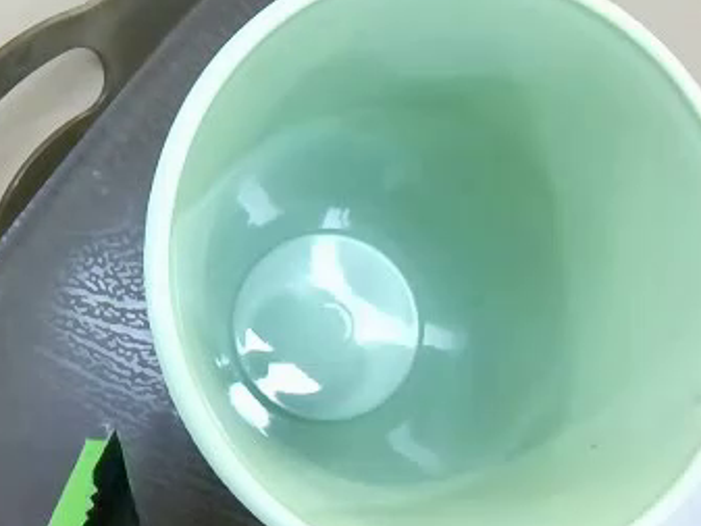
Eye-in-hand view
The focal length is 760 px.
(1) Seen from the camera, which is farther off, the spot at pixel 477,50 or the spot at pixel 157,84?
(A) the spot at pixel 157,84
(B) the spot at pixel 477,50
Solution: (A) the spot at pixel 157,84
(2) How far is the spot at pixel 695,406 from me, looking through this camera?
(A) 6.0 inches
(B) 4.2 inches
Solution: (B) 4.2 inches
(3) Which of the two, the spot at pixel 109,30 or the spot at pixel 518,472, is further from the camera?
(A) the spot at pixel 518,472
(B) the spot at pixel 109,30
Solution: (B) the spot at pixel 109,30
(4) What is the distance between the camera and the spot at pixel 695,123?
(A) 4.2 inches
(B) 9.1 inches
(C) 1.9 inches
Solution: (A) 4.2 inches
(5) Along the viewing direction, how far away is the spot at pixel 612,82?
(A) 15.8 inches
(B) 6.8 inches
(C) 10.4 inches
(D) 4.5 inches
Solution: (D) 4.5 inches
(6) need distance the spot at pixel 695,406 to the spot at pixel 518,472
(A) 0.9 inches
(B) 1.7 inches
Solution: (B) 1.7 inches
